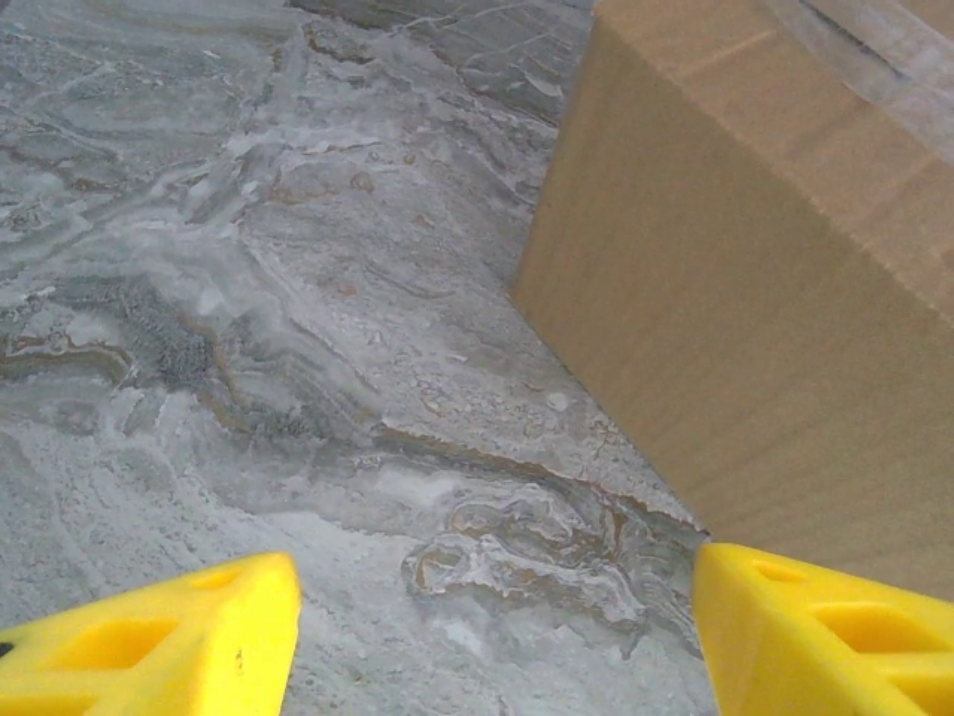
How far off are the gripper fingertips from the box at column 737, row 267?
Approx. 13.0 centimetres
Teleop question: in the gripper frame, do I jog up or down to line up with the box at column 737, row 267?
Up
